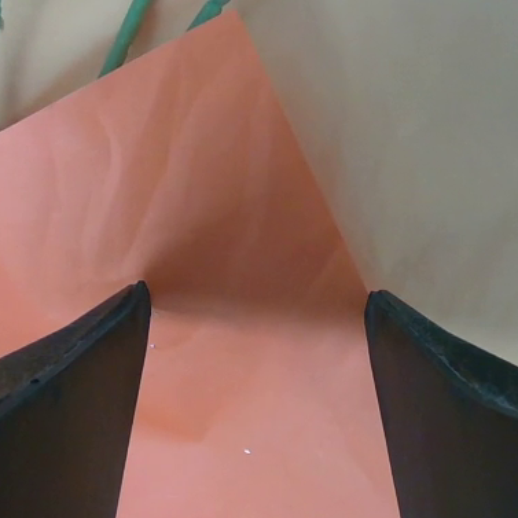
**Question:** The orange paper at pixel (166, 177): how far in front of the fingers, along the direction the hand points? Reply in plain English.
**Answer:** Around 31 mm forward.

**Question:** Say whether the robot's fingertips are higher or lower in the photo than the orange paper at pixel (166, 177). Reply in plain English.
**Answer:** The robot's fingertips are lower in the photo.

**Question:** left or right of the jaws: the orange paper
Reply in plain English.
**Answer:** That's left.

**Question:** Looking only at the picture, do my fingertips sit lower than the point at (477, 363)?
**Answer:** No.

